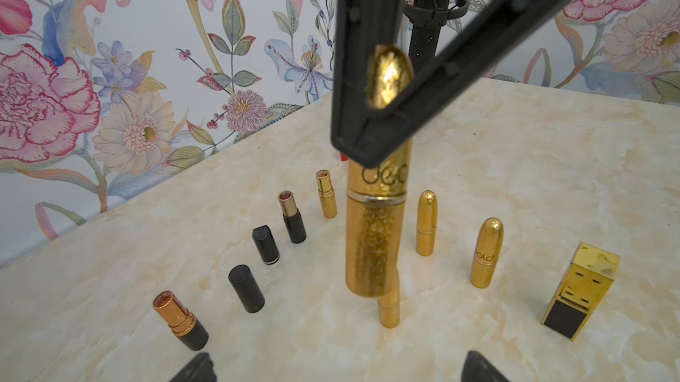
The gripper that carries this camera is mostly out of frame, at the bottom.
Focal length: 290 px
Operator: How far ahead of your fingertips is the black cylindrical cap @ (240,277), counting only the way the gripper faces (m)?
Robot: Something like 0.149 metres.
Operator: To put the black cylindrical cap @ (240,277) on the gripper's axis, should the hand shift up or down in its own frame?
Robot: Move down.
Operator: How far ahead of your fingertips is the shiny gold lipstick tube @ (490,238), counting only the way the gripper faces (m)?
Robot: Something like 0.139 metres.
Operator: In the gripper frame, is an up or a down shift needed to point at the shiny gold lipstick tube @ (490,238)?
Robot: Move the gripper down.
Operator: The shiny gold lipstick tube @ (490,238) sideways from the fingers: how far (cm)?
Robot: 12.3 centimetres right or so.
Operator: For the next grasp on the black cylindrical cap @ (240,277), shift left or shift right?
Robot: From what I can see, left.
